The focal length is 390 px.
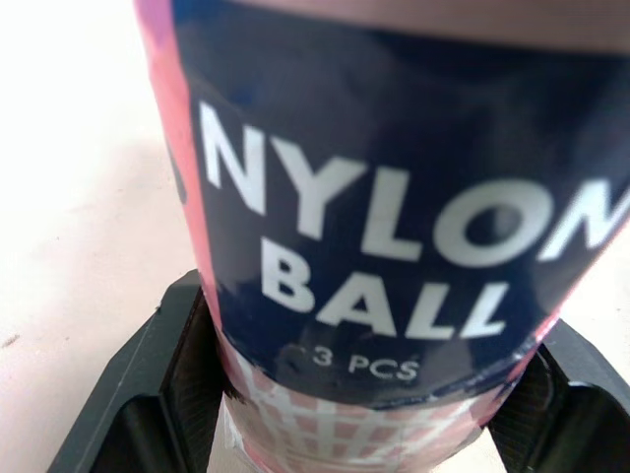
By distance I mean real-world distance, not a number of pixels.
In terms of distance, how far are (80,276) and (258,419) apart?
9.0 cm

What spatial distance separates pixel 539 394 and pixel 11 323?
0.445ft

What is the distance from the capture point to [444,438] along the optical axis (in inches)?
2.54

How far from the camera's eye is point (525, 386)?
65 mm

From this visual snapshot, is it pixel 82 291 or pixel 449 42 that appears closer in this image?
pixel 449 42

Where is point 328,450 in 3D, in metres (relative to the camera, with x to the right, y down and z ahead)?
(0.002, 0.037, 0.065)

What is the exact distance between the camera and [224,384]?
0.244 ft

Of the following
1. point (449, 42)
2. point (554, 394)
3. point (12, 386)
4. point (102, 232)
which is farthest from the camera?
point (102, 232)

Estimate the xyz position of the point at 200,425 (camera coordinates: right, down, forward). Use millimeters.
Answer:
(-21, 34, 68)

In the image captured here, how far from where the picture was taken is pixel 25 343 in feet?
0.357

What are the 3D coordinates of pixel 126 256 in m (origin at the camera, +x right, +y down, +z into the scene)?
(-0.066, 0.008, 0.131)

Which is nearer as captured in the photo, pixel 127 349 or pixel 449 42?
pixel 449 42

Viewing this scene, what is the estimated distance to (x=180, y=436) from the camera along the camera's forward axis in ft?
0.204

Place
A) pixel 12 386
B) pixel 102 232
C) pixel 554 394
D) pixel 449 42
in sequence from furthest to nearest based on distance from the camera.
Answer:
pixel 102 232, pixel 12 386, pixel 554 394, pixel 449 42

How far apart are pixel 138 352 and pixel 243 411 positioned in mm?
23

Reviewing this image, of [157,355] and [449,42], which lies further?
[157,355]

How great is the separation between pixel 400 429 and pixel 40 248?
133 millimetres

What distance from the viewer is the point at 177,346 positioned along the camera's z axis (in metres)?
0.062

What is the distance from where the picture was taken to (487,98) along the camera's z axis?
3.5cm

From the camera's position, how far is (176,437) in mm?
62

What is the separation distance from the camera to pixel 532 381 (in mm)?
64
